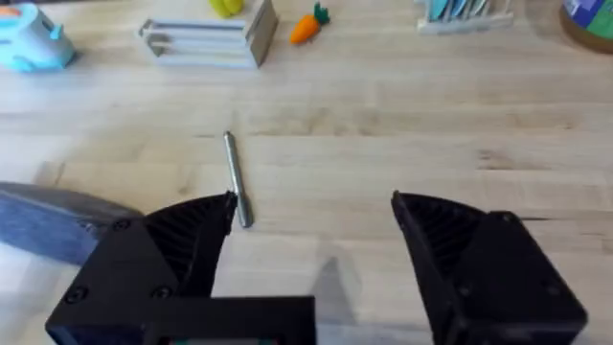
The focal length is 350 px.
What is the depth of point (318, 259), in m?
0.392
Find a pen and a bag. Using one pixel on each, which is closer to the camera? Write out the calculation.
Pen: pixel (237, 182), depth ≈ 44.4 cm
Bag: pixel (57, 220), depth ≈ 37.0 cm
Compare the depths: 37.0 < 44.4
Answer: bag
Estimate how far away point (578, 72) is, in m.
0.442
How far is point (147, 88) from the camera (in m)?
0.554
